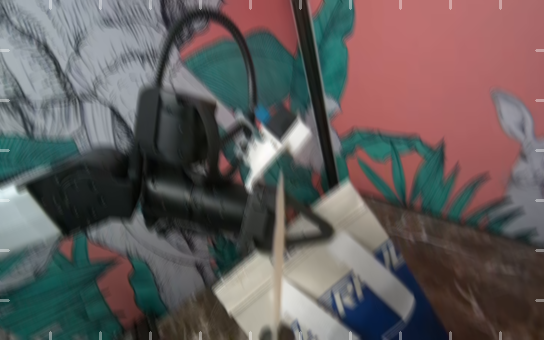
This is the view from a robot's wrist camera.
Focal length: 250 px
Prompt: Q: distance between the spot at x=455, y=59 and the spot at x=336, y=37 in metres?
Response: 0.303

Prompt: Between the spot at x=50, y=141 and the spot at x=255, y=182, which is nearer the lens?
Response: spot at x=255, y=182

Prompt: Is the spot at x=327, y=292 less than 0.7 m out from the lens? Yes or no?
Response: yes

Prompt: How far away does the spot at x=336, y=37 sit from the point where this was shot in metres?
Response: 0.726

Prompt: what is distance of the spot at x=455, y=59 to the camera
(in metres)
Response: 0.538

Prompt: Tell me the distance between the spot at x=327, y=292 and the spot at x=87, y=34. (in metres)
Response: 0.599

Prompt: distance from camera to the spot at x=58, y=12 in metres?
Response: 0.474

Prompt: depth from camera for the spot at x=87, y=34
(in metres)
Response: 0.500

